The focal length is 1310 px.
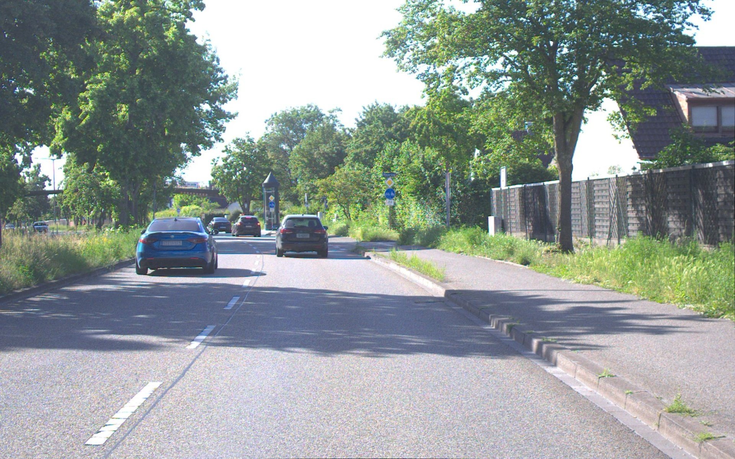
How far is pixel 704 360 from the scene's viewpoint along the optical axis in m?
11.9

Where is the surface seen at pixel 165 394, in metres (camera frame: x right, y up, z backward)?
(-1.67, -1.41, -10.96)

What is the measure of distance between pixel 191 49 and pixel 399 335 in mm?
44268

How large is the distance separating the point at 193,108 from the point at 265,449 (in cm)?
5505

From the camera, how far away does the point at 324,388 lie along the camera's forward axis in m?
11.3

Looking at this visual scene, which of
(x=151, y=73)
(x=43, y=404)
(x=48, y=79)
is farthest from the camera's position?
(x=151, y=73)

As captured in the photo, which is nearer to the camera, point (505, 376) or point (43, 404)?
point (43, 404)

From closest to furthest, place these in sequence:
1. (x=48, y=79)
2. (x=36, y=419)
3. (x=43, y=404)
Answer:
(x=36, y=419)
(x=43, y=404)
(x=48, y=79)

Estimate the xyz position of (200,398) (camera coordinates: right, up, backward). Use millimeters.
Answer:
(-1347, -1413, -10726)

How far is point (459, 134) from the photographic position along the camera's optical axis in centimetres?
4975

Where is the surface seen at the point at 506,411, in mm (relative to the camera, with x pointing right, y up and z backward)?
(1095, -1433, -10148)

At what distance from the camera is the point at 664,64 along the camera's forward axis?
29.8 metres

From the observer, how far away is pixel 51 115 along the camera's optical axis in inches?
1121

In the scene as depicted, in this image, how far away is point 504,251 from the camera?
3735cm

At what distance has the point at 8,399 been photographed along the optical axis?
35.1ft

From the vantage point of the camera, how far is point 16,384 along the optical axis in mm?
11645

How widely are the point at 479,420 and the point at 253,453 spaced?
2.05 m

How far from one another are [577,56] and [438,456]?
73.4 ft

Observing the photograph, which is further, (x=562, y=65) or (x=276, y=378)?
(x=562, y=65)

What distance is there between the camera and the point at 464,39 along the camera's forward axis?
1160 inches

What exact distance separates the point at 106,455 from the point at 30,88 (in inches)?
792

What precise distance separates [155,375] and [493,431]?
4.04m

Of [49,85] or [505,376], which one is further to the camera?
[49,85]
